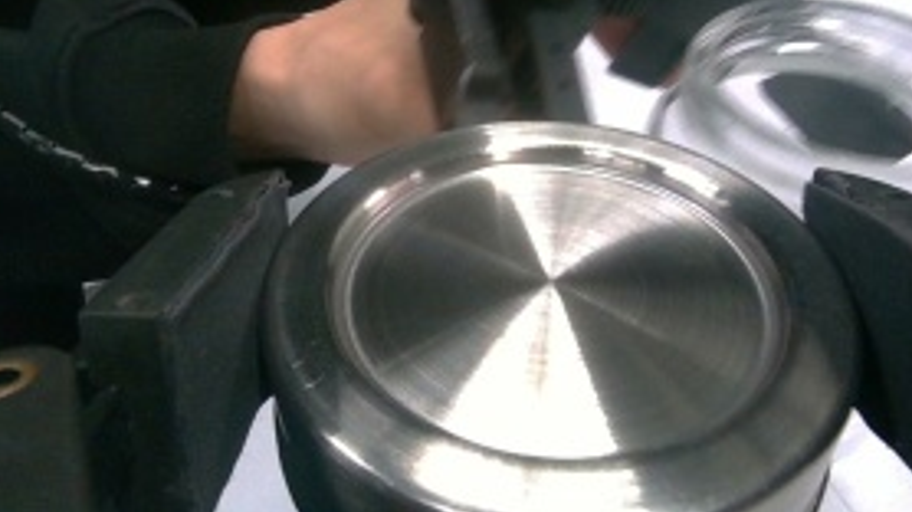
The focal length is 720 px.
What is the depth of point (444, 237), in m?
0.089
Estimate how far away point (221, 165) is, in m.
0.239
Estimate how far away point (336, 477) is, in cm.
6.7
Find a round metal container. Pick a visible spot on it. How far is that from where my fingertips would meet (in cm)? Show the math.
Where the fingertips would meet: pixel (537, 214), depth ~ 11.2 cm
Round metal container: pixel (562, 349), depth ~ 7.6 cm
Forward = object depth - fingertip depth = 7.6 - 11.2 = -3.6 cm
Right of the fingertips ~ 0.0 cm
Down from the fingertips ~ 1.2 cm
Straight-line distance = sqrt(forward**2 + right**2 + down**2) = sqrt((-3.6)**2 + 0.0**2 + 1.2**2) = 3.8 cm
